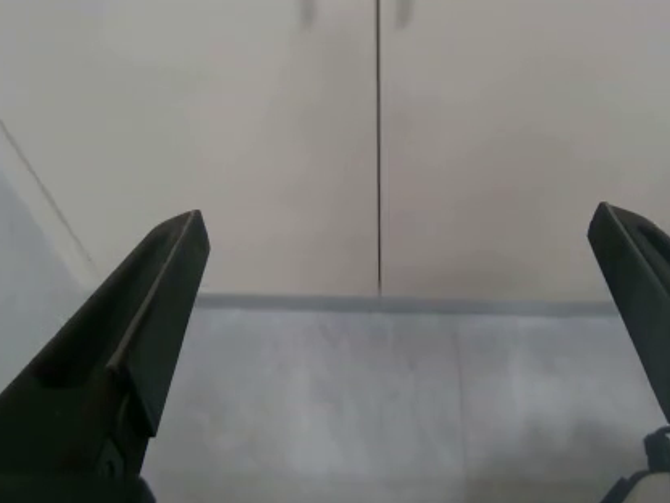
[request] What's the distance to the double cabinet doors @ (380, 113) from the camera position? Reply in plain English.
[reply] From the lens, the double cabinet doors @ (380, 113) is about 534 millimeters away.
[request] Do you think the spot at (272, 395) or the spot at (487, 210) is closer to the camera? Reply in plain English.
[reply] The nearer to the camera, of the spot at (272, 395) and the spot at (487, 210), is the spot at (487, 210).
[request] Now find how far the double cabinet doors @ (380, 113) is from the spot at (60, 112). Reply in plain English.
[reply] The spot at (60, 112) and the double cabinet doors @ (380, 113) are 338 millimeters apart.
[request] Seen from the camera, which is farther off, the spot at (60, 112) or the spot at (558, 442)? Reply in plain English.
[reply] For the spot at (60, 112) versus the spot at (558, 442), the deeper object is the spot at (558, 442).
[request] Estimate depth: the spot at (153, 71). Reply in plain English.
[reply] From where the picture was taken, the spot at (153, 71) is about 517 millimeters away.
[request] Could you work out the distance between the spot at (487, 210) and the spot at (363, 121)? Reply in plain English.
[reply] A string stretched from the spot at (487, 210) to the spot at (363, 121) would measure 199 millimeters.
